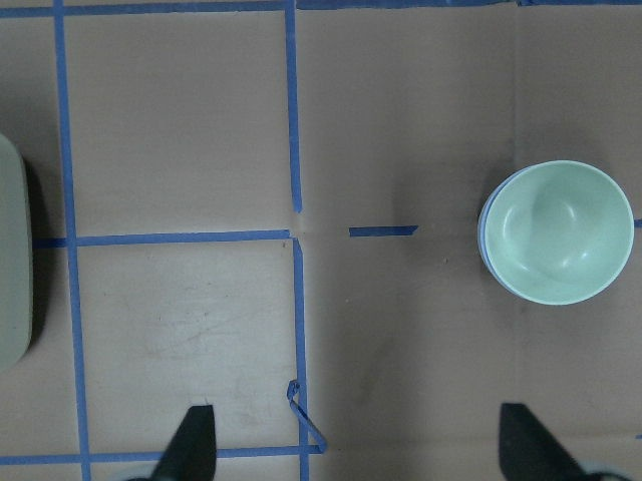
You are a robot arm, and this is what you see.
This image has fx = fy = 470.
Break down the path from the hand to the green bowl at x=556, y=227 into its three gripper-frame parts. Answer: Go 22.5 centimeters right, 3.6 centimeters up and 32.8 centimeters forward.
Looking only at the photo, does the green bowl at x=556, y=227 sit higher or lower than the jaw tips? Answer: In the photo, the green bowl at x=556, y=227 appears higher than the jaw tips.
